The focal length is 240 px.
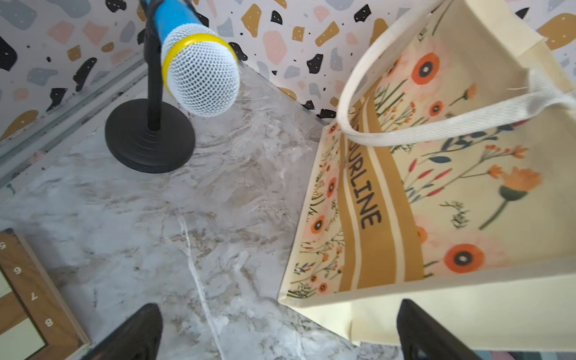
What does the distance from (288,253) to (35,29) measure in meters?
0.400

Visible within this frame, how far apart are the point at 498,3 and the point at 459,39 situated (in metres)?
0.044

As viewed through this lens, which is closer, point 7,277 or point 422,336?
point 422,336

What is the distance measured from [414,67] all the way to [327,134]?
0.259 meters

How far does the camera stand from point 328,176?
0.400m

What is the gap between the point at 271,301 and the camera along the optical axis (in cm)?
31.3

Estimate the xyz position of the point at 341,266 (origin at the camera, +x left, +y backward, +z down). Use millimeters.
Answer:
(-64, -288, 99)

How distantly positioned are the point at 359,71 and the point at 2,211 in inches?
16.44

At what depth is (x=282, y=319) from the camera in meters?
0.310

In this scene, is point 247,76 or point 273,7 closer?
point 273,7

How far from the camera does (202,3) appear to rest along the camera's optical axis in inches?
18.49

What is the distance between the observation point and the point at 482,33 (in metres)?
0.197

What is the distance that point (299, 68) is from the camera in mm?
515

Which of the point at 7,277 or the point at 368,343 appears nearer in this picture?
the point at 7,277

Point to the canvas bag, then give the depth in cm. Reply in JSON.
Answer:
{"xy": [457, 187], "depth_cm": 20.1}

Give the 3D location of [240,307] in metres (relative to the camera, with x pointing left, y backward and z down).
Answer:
(0.060, -0.291, 0.149)

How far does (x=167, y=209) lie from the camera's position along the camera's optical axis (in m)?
0.301

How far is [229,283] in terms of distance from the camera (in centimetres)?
29.8
